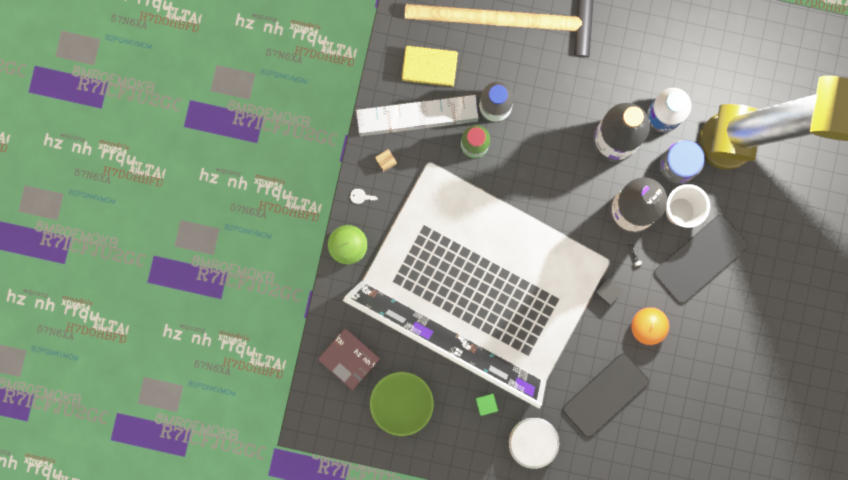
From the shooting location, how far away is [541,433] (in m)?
3.31

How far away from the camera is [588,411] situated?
3.34 metres

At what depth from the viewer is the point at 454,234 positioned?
335.8 centimetres

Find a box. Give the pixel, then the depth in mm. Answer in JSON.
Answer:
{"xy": [417, 115], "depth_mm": 3339}

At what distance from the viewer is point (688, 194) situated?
3330mm

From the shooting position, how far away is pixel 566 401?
3350 millimetres

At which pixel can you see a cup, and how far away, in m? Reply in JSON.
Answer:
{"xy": [687, 206], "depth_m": 3.369}

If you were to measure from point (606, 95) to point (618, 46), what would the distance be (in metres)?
0.09

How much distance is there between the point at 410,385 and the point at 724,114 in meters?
0.69

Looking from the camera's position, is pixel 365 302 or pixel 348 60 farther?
pixel 348 60

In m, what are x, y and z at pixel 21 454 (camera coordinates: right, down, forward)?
(-0.835, 0.445, 4.100)

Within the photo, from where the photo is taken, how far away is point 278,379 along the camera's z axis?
4.11 meters

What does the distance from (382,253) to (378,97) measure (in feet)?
0.88

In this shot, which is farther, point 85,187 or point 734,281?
point 85,187

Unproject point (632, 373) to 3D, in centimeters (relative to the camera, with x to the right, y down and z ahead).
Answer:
(35.3, 22.6, 334.5)

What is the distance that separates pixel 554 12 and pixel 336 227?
1.728 ft

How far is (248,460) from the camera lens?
4099 mm

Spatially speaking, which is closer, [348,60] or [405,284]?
[405,284]

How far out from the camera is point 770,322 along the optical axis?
335.9 centimetres
